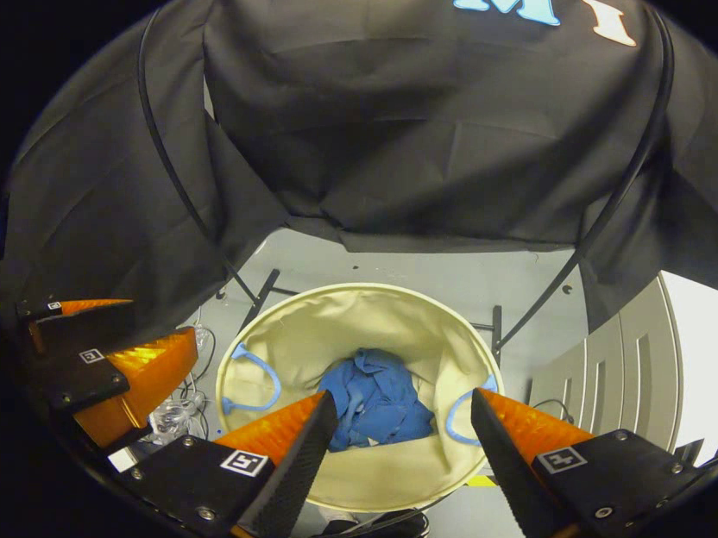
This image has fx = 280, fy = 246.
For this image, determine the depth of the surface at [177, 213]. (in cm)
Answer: 71.1
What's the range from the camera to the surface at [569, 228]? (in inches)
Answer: 30.7
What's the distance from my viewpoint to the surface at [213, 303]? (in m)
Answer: 0.884
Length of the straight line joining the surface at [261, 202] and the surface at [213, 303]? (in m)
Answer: 0.443
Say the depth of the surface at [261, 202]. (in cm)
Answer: 94.0
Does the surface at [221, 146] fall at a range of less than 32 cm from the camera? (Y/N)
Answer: N
